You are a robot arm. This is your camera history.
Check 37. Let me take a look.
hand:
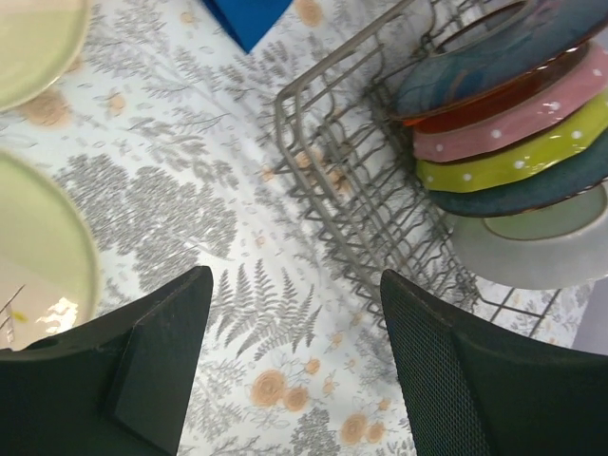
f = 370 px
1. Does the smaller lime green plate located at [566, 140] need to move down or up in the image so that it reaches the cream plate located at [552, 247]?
Down.
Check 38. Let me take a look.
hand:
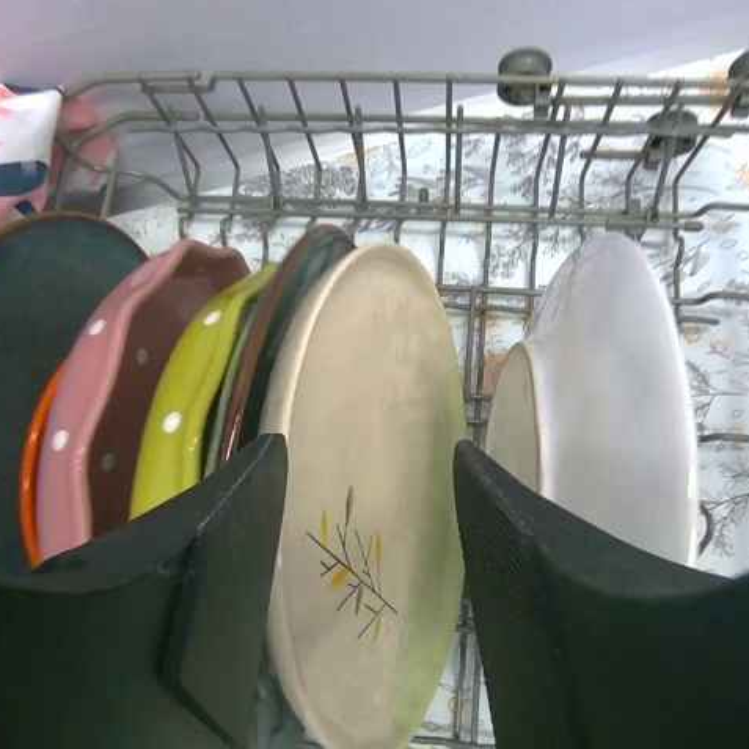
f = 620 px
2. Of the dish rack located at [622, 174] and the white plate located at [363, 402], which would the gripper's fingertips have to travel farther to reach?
The dish rack.
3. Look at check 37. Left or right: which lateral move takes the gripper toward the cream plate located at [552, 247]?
Right.
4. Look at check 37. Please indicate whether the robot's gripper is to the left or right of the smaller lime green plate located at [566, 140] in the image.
Left.
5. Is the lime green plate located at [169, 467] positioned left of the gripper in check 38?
Yes.
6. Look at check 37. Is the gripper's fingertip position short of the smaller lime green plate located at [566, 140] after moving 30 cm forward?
No.
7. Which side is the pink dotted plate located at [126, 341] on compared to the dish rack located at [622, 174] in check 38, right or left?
Left.
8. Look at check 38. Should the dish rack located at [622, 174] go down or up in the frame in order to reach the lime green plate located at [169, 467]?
Down.
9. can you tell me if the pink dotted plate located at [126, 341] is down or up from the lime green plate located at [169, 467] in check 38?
Up.
